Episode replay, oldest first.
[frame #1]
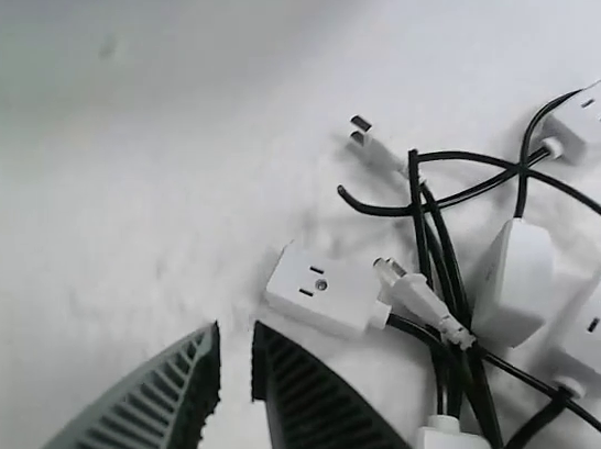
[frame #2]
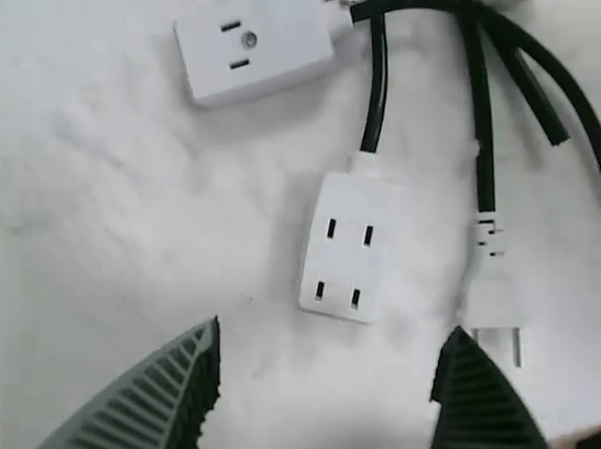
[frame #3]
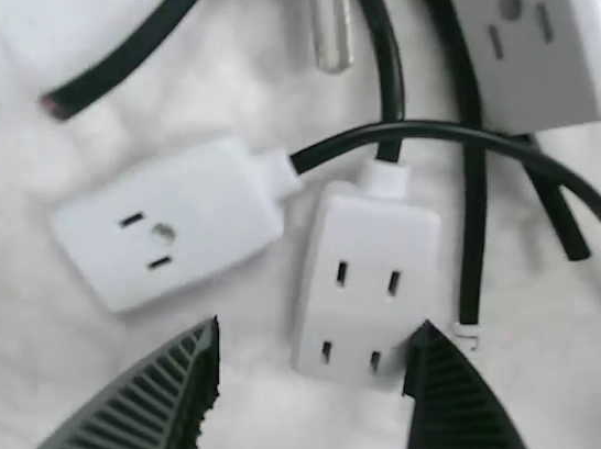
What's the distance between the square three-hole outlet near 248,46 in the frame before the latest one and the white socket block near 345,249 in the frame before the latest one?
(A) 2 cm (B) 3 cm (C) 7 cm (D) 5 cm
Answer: (C)
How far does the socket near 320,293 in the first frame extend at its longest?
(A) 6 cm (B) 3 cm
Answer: (A)
